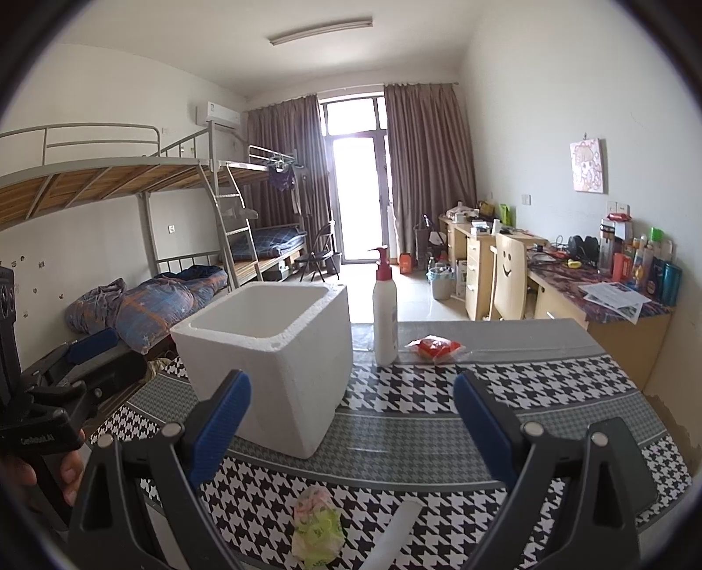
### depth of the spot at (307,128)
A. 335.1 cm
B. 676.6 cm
A. 335.1 cm

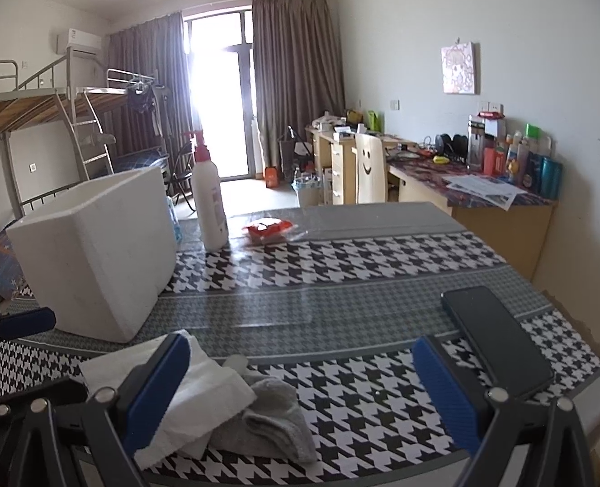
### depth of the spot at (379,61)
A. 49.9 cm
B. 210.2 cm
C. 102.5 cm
B. 210.2 cm

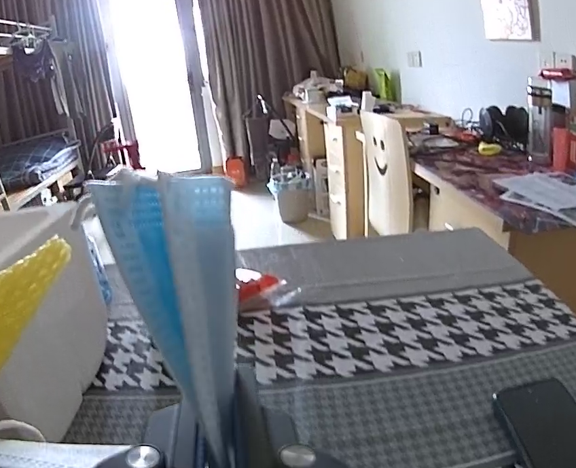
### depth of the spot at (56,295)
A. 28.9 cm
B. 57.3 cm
A. 28.9 cm

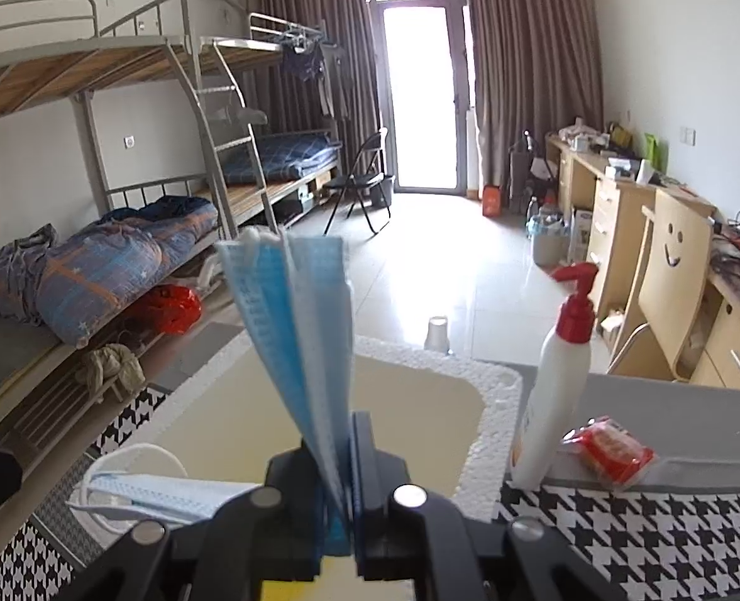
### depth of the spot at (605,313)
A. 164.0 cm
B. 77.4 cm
A. 164.0 cm

